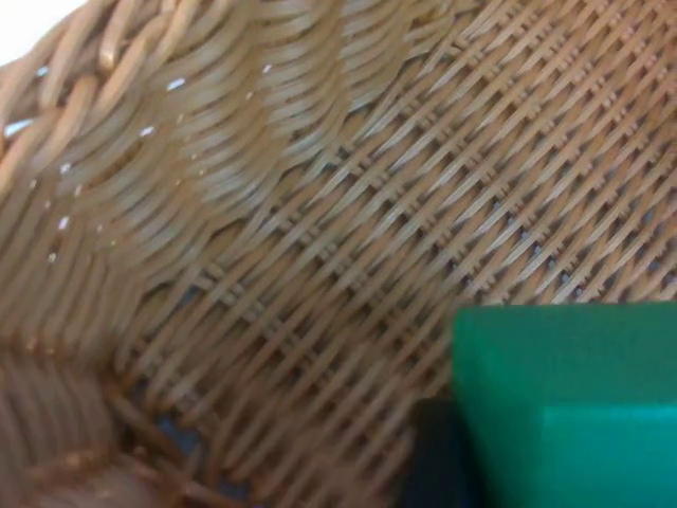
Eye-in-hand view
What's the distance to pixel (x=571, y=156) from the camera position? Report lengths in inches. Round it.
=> 7 in.
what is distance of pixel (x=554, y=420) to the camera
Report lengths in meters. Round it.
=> 0.07 m.
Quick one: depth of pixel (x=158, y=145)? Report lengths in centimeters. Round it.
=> 11 cm.
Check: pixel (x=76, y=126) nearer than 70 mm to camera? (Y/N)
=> N.
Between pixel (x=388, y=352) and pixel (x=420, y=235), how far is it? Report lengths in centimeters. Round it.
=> 3 cm.
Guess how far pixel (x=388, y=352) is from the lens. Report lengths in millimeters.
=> 155 mm.
